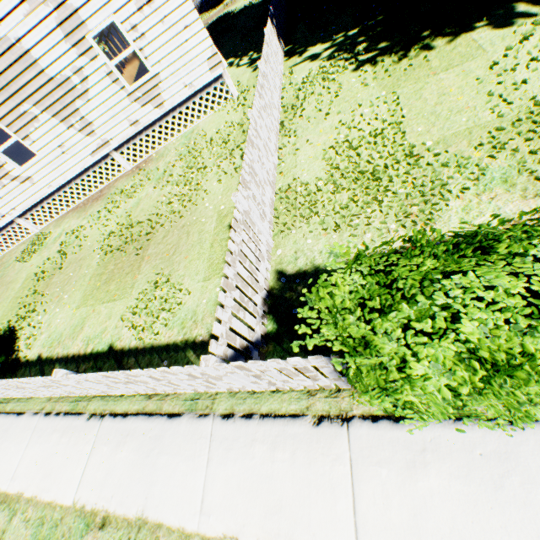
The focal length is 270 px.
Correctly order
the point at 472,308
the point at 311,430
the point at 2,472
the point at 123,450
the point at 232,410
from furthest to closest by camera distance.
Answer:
1. the point at 2,472
2. the point at 123,450
3. the point at 232,410
4. the point at 311,430
5. the point at 472,308

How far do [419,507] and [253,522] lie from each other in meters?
1.67

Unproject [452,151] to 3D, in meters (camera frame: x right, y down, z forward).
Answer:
(3.00, -1.94, 4.43)

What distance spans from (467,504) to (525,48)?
7274 millimetres

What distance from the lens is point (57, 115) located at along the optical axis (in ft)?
29.1

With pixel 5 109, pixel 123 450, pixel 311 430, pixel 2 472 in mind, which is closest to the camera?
pixel 311 430

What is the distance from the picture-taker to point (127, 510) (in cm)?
350

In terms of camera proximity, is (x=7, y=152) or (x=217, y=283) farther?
(x=7, y=152)

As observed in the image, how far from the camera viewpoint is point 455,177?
415 cm

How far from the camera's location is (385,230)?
4.18 meters

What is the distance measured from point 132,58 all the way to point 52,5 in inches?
78.3

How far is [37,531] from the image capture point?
3.89 meters

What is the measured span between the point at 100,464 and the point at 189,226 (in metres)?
4.78

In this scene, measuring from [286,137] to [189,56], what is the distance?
4.90 metres

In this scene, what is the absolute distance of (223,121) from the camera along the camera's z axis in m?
9.21

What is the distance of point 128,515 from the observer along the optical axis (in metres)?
3.46

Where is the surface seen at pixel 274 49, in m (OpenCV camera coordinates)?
(0.15, -7.05, 8.63)

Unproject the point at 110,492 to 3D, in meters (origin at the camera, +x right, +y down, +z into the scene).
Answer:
(-2.21, 3.08, 3.73)

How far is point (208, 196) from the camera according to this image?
7012 mm

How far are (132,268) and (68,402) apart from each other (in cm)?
303

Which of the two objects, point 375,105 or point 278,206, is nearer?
point 278,206

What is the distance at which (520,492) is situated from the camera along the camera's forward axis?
2.21 metres

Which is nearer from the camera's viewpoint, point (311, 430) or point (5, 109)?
point (311, 430)
